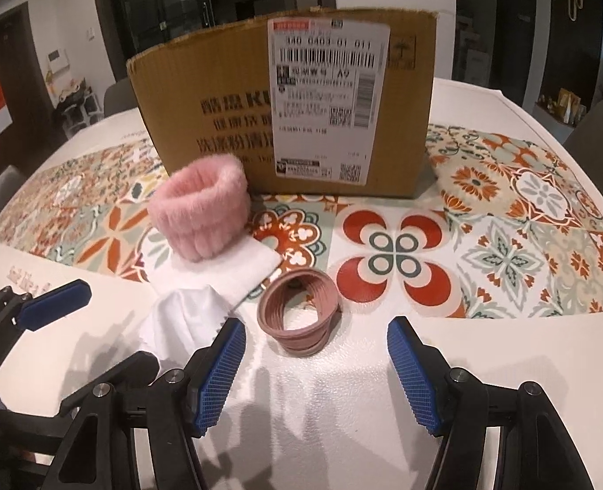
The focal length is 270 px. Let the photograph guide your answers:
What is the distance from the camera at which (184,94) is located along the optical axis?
0.17m

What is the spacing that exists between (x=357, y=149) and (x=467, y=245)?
0.353 feet

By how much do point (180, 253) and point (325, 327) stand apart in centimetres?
12.0

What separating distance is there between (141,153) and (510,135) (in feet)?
1.88

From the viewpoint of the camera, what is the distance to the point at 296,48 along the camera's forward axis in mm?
135

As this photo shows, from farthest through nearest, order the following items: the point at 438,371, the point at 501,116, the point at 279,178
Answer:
the point at 501,116 → the point at 279,178 → the point at 438,371

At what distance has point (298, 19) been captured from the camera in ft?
0.39

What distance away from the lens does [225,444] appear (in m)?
0.11

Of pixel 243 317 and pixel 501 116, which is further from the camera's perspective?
pixel 501 116

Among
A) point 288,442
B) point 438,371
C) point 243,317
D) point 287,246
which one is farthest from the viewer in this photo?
point 287,246

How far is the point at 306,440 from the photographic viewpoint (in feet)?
0.36

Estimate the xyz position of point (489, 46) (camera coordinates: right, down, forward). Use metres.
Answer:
(2.165, -2.371, 1.965)

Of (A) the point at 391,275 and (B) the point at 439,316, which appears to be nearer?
(B) the point at 439,316

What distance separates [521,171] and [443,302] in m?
0.22

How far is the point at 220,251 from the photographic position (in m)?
0.19

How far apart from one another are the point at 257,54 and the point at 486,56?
354.1cm

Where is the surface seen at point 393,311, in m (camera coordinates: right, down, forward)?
(0.054, 0.039, 0.151)

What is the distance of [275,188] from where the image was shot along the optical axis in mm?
229

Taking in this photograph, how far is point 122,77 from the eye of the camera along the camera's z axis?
1360 mm

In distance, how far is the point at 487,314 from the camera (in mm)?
137

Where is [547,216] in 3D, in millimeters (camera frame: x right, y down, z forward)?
(236, -29, 181)

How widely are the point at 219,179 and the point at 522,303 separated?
8.88 inches

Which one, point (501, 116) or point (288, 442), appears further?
point (501, 116)
